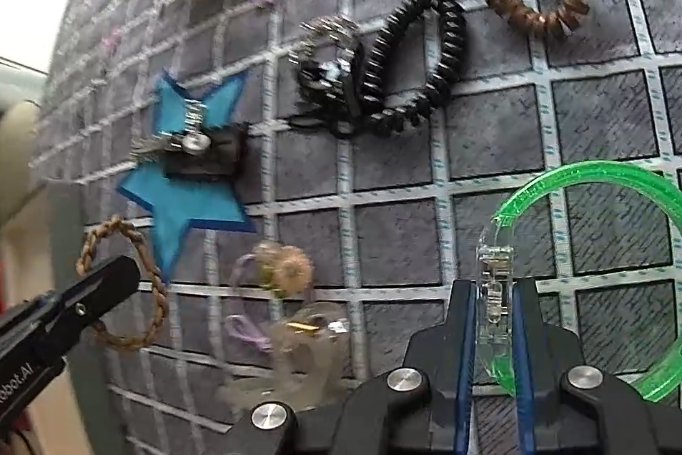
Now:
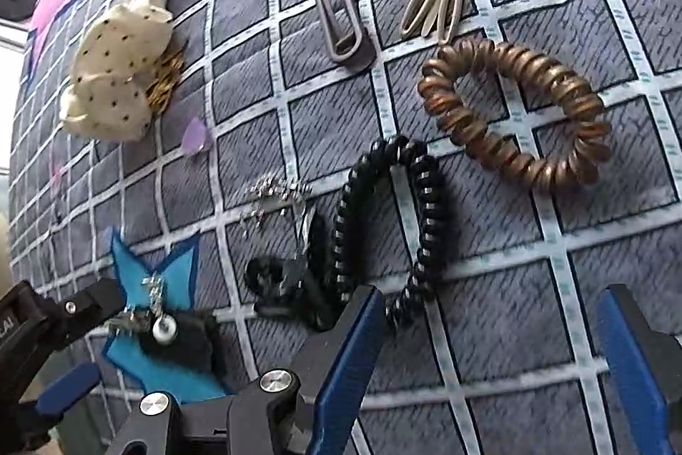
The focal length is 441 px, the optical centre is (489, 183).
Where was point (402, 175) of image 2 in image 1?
[433, 18]
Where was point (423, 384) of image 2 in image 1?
[416, 182]
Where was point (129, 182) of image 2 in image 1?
[189, 33]
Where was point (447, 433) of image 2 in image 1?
[428, 230]
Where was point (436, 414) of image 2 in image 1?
[421, 210]
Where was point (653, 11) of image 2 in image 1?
out of view
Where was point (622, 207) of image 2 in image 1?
[596, 55]
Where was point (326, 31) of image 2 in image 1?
out of view
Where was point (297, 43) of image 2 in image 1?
out of view
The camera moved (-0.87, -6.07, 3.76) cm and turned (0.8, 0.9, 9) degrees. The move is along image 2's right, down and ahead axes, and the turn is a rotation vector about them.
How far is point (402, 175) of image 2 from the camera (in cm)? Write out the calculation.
In image 1: (433, 18)
Lens distortion: too large to triangulate
Depth by eye ≈ 14.4 cm
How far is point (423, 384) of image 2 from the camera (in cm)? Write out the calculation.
In image 1: (416, 182)
Lens distortion: too large to triangulate
Depth by eye ≈ 13.6 cm
